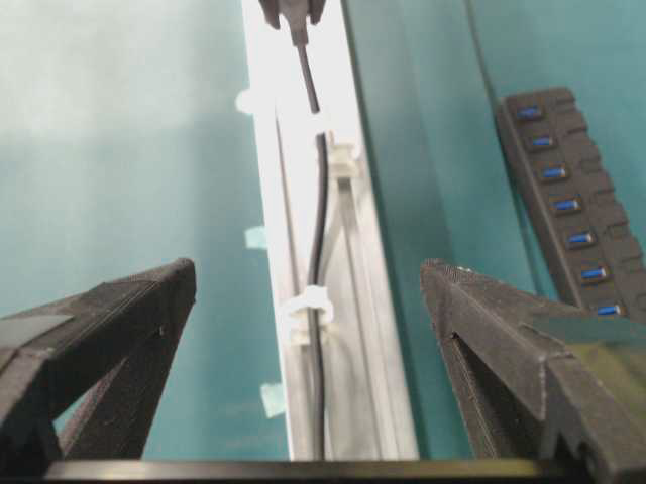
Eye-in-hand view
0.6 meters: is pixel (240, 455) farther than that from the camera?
No.
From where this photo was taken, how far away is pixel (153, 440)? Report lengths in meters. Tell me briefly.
It's roughly 0.332 meters from the lens.
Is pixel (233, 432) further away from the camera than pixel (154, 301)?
Yes.
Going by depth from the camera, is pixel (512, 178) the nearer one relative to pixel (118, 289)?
No.
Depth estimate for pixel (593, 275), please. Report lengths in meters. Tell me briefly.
I'd say 0.350 meters.
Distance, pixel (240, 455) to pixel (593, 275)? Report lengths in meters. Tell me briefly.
Roughly 0.207 meters in a straight line.
